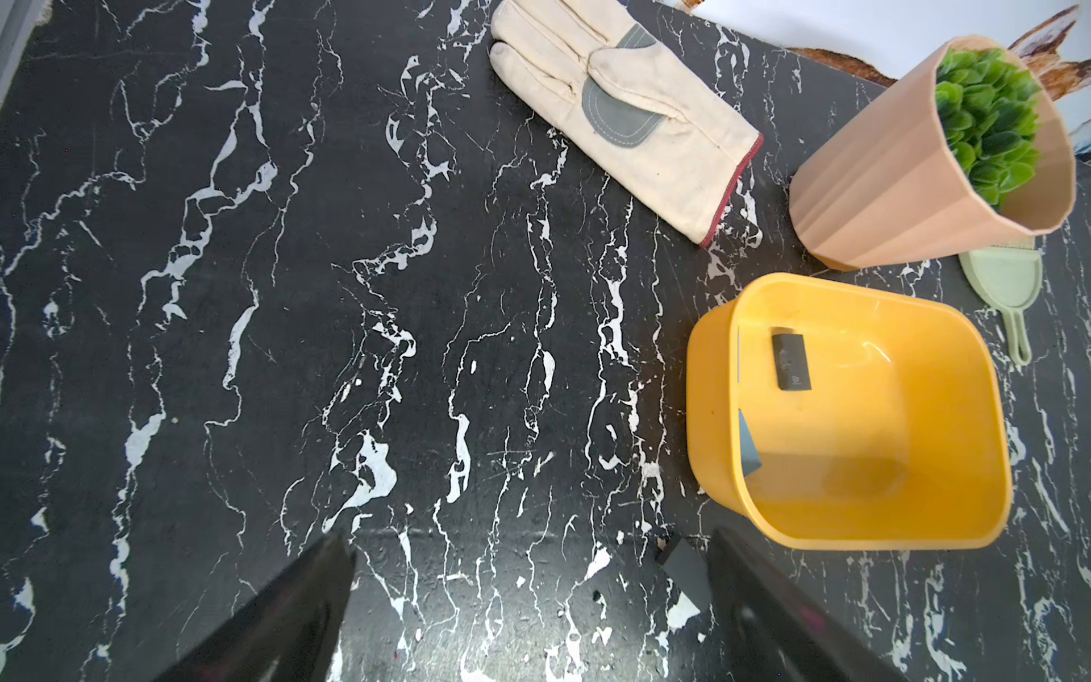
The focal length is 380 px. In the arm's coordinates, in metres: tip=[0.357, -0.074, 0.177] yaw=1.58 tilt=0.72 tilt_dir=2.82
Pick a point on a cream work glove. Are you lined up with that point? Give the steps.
Cream work glove: at (581, 62)
Going straight down, the gripper lands at: (467, 468)
Offset right in the picture: about 0.083 m
Offset up in the picture: about 0.297 m
Picture right, in the arm's axes = (cos(yaw), sin(yaw)) = (cos(1.58), sin(1.58)) = (-0.009, 1.000)
Picture up, in the arm's axes = (-sin(yaw), cos(yaw)) = (-1.000, -0.009)
Move = offset right * picture right + offset up * picture up = 0.083 * (-0.009, 1.000) + 0.297 * (-1.000, -0.009) = (-0.298, 0.080) m
Goal = tip + move = (0.357, -0.074) + (-0.298, 0.080) = (0.059, 0.006) m
Distance to move = sqrt((-0.298)^2 + 0.080^2) = 0.309 m
Lined up (within 0.02 m)? 0.309 >= 0.02, so no
